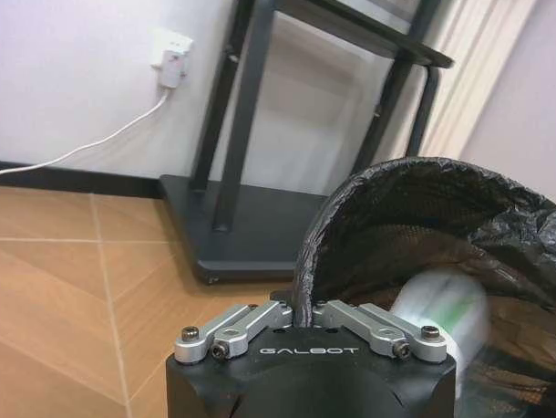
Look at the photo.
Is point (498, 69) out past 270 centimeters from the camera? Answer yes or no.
No
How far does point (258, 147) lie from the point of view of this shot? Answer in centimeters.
About 111.6 centimeters.
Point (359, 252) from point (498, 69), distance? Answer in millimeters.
roughly 1308 millimeters
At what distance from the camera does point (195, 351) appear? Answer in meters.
The camera is 0.134 meters from point (195, 351).
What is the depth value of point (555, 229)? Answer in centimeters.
Approximately 23.7 centimeters.
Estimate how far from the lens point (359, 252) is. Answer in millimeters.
Depth: 262 millimeters.
